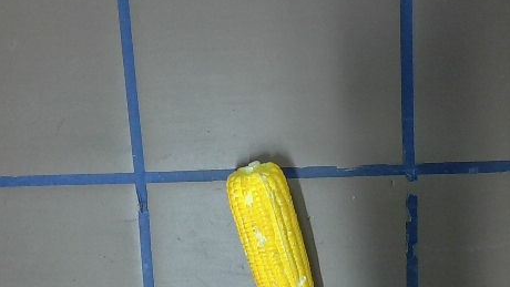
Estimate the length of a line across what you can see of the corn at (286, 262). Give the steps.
True size ≈ 4.6 cm
Edge pixels: (252, 273), (306, 257)
Size in pixels = √((306 - 252)² + (273 - 257)²) = 56 px
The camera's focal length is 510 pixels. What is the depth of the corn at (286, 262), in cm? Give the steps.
Depth = focal length · true size / size in pixels = 510 · 4.6 / 56 = 41.9 cm
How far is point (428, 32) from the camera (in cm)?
41.7
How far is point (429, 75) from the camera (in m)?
0.422
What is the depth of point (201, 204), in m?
0.455
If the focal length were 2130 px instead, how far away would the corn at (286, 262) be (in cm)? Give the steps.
Depth = focal length · true size / size in pixels = 2130 · 4.6 / 56 = 175.0 cm
